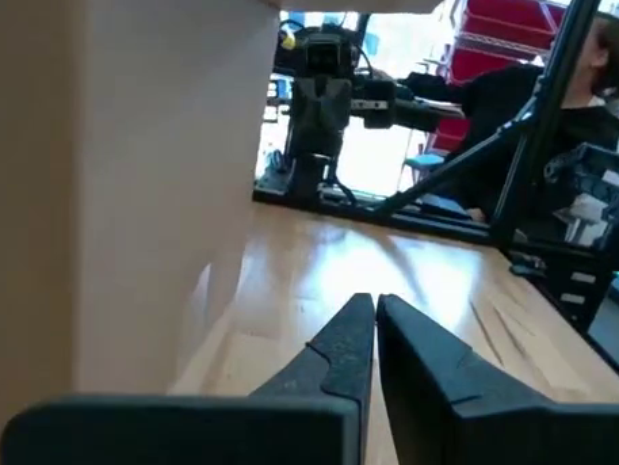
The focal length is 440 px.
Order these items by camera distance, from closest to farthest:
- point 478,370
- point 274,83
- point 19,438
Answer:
point 19,438, point 478,370, point 274,83

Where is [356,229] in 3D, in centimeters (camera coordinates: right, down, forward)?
(7.1, -0.4, 64.4)

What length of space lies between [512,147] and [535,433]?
77.6cm

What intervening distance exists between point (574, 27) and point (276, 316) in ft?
1.973

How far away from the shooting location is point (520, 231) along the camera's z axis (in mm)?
737

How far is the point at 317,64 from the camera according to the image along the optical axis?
22.22 inches

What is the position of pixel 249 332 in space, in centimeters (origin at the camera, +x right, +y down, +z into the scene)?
(-4.9, 8.3, 36.7)

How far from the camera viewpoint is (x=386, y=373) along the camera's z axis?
7.8cm

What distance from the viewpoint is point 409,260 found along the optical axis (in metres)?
0.575

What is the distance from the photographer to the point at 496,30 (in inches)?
63.37

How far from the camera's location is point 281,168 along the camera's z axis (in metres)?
0.764

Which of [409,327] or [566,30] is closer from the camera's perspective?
[409,327]

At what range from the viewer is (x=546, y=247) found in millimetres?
724

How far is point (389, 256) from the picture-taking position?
1.880 feet

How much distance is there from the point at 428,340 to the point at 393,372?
0.015 m

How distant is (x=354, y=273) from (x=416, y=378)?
43.8 cm

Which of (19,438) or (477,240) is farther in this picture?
(477,240)

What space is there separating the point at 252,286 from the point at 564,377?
30.4cm

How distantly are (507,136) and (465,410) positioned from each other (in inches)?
28.57

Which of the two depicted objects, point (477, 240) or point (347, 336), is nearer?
point (347, 336)

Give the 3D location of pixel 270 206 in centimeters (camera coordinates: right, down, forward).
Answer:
(-5.8, -3.9, 67.3)

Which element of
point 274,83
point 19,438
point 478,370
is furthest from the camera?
point 274,83

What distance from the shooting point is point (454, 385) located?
0.199 ft
